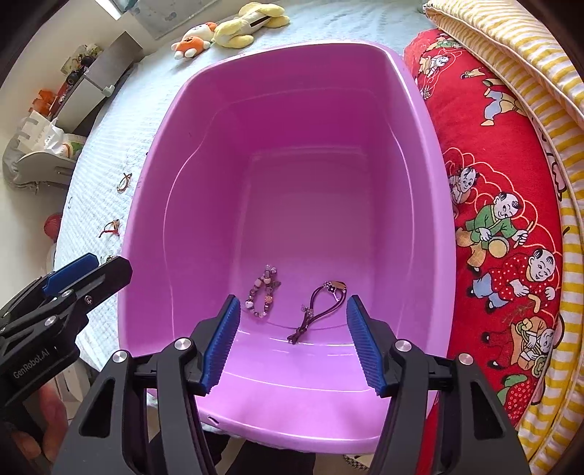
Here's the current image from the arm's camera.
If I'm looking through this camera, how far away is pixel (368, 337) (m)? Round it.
0.08 m
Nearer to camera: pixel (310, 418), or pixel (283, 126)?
pixel (310, 418)
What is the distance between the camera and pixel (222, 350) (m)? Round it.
0.08 m
